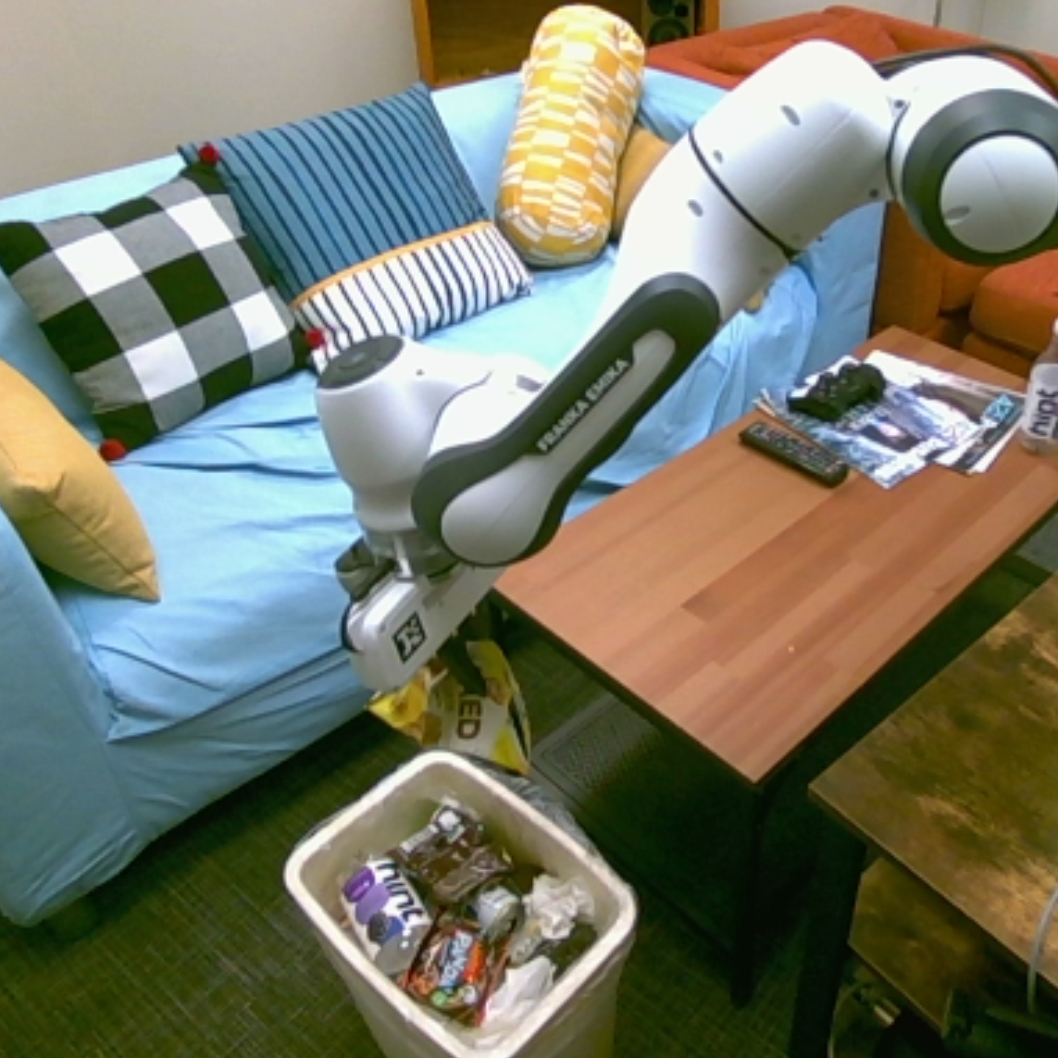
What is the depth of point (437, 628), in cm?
89.6
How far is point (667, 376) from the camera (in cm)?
71.5
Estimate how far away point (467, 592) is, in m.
0.925
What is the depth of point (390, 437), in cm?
79.2
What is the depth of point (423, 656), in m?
0.885
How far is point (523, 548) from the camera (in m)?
0.751
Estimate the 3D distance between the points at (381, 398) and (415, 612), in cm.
19.0
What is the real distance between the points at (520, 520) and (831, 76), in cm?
34.7
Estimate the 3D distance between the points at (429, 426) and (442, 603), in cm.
16.8
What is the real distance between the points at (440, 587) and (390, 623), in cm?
6.2
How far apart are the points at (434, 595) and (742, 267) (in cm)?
38.0
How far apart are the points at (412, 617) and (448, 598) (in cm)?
4.1
